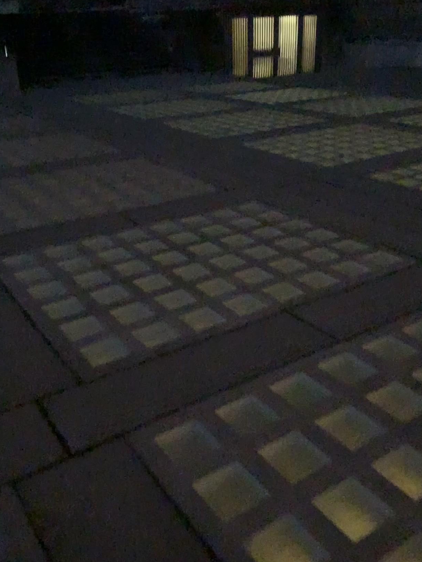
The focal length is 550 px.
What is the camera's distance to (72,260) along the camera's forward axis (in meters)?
3.58

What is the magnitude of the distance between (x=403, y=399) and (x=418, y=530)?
65 cm

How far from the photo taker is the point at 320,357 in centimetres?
248

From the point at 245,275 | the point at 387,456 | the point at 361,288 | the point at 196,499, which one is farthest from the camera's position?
the point at 245,275

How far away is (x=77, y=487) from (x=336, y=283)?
1942 mm

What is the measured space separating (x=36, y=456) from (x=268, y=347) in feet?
3.73

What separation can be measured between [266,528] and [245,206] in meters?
3.23

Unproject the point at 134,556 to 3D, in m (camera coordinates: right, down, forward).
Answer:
(-0.21, 0.78, 1.55)

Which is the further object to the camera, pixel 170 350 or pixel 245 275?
pixel 245 275

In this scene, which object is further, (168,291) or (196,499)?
(168,291)

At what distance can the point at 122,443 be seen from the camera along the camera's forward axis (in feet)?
6.51

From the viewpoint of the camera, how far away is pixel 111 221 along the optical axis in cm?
427

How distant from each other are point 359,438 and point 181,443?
64 centimetres

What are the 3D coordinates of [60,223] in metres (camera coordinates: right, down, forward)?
(-1.16, -0.44, 4.23)

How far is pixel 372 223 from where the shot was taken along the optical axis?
413 centimetres

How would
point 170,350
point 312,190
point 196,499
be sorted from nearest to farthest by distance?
1. point 196,499
2. point 170,350
3. point 312,190

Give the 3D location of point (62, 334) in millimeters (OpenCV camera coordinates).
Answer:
(-732, 266, 2709)

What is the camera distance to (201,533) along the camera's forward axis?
1619 millimetres

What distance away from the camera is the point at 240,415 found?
2.14 meters

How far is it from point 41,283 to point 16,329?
0.54 m

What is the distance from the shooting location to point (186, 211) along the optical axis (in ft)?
14.7

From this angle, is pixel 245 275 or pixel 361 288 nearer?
pixel 361 288

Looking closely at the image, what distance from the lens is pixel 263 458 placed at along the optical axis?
1.91 meters
